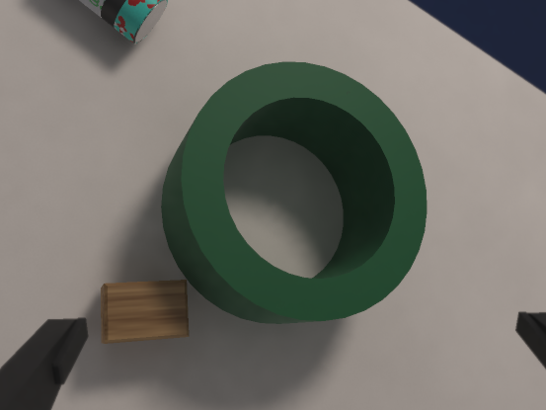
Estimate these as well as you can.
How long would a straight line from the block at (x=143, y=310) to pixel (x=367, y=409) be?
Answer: 12.1cm
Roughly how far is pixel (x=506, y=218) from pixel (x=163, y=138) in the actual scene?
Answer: 19.8cm
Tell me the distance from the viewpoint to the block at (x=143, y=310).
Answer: 21.3cm
